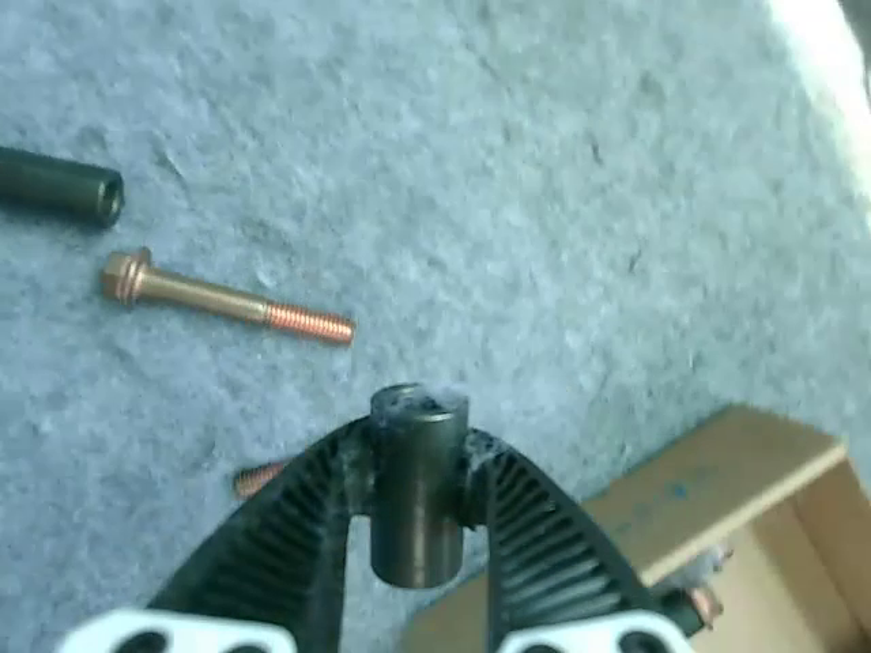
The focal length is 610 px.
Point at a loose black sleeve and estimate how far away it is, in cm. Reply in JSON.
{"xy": [60, 184], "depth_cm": 17.0}
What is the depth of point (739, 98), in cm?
22.1
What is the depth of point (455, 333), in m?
0.21
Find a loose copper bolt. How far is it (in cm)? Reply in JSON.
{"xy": [223, 298], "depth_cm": 18.8}
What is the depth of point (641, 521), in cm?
19.9
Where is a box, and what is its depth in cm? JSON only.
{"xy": [708, 504], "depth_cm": 19.0}
